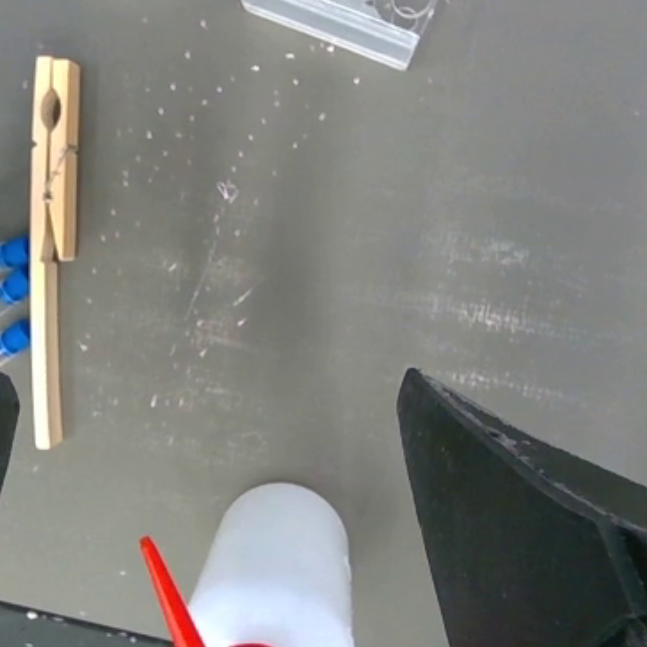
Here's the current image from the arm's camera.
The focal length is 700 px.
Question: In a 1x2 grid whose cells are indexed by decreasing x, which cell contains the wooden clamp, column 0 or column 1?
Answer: column 1

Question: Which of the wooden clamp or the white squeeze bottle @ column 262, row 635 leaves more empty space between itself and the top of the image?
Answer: the white squeeze bottle

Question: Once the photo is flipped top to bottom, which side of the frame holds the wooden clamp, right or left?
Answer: left

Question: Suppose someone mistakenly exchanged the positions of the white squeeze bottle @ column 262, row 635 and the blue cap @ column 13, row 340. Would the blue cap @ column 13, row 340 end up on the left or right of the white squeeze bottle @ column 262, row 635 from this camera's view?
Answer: right

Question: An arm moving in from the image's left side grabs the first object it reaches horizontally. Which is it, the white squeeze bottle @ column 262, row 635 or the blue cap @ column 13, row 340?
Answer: the blue cap

